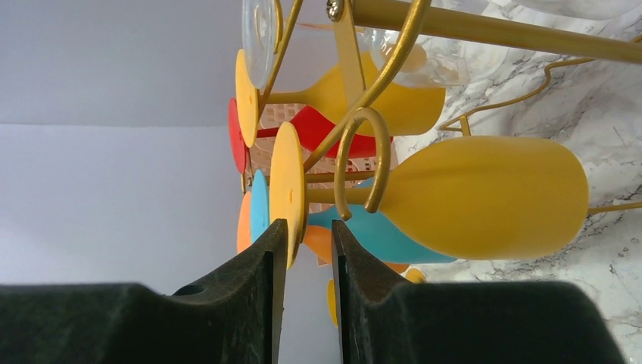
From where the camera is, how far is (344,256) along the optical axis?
98 mm

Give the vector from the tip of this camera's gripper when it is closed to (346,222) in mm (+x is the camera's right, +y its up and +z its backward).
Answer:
(23, -10, -103)

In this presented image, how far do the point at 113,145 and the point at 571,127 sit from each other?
39.79 inches

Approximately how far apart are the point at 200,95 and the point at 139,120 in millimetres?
219

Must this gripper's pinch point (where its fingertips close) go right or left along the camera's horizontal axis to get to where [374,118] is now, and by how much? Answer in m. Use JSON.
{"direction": "right", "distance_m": 0.019}

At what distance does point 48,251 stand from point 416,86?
3.107ft

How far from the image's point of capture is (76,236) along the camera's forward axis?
2.678 ft

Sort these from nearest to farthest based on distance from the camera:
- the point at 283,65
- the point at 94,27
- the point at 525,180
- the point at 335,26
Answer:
the point at 335,26 < the point at 525,180 < the point at 94,27 < the point at 283,65

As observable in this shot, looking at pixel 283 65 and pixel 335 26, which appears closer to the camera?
pixel 335 26

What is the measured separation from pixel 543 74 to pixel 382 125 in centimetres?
39.7

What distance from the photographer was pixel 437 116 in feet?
0.987

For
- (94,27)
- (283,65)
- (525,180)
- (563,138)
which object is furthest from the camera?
(283,65)

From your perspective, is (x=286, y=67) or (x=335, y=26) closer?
(x=335, y=26)

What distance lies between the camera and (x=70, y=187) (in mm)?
841

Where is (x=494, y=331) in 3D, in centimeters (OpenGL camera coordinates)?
(1.6, -1.4, -3.1)

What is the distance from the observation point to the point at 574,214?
184mm

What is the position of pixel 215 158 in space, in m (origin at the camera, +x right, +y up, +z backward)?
(-0.321, 0.078, -0.980)

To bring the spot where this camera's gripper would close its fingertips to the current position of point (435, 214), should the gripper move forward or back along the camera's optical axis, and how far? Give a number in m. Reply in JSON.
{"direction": "forward", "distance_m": 0.031}

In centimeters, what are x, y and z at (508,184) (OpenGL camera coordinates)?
(10.2, 0.0, -17.9)

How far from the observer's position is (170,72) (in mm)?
717

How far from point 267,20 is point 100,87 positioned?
73.4 centimetres

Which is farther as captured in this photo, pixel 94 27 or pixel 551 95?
pixel 94 27

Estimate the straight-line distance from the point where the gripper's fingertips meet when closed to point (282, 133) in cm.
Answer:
5.5

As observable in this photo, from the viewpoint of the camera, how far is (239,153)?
0.334m

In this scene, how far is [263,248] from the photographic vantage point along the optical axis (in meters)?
0.106

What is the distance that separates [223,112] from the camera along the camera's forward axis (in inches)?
36.46

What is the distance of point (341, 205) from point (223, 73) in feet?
2.400
